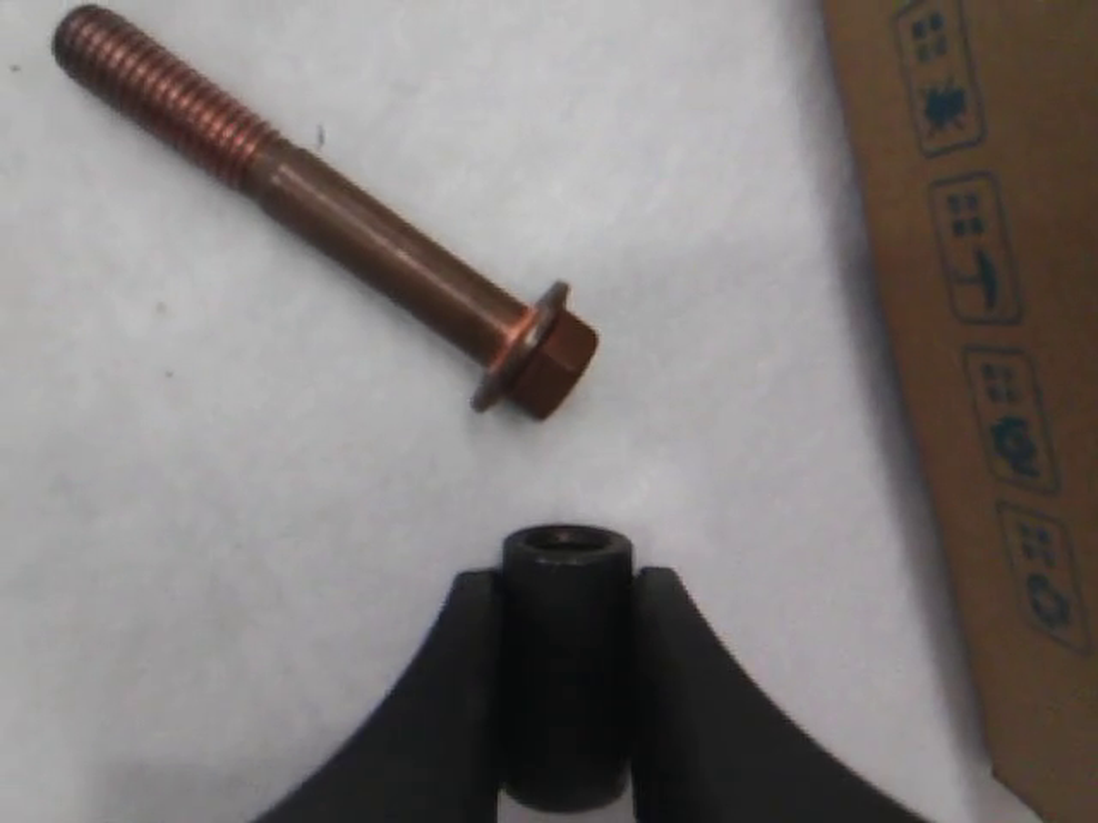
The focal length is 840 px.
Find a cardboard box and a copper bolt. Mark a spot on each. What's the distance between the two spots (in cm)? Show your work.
Cardboard box: at (978, 343), depth ≈ 10.6 cm
Copper bolt: at (328, 206), depth ≈ 10.2 cm
Gap across the image ≈ 8.2 cm
Depth gap = 10.6 - 10.2 = 0.4 cm
Straight-line distance = √(gap across the image² + depth gap²) = √(8.2² + 0.4²) = 8.2 cm
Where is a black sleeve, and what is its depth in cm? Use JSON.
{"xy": [567, 688], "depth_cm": 10.6}
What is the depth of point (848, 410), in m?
0.131
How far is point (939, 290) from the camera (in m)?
0.110
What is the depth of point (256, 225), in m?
0.111
